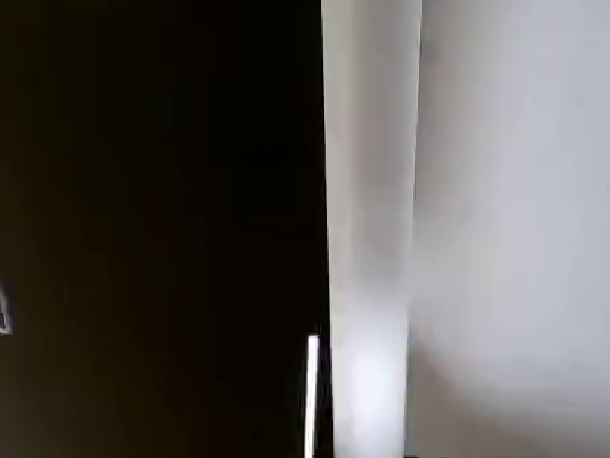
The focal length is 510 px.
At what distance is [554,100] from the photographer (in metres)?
0.101

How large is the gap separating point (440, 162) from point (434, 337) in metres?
0.043

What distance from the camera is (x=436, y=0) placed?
4.23 inches

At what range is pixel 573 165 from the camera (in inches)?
4.01

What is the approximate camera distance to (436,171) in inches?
4.57

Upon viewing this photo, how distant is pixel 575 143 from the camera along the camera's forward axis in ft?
0.331

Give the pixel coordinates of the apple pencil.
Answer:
(369, 202)

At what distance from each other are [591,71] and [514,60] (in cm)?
1.3

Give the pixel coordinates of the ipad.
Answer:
(131, 141)

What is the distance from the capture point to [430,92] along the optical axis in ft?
0.369

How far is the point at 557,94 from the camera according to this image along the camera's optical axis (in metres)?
0.100

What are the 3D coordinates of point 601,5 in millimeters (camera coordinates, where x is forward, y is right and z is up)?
(94, 51, 38)

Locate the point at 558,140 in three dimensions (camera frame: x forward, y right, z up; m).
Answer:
(0.102, 0.048, 0.017)

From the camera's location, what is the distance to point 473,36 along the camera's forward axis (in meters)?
0.106
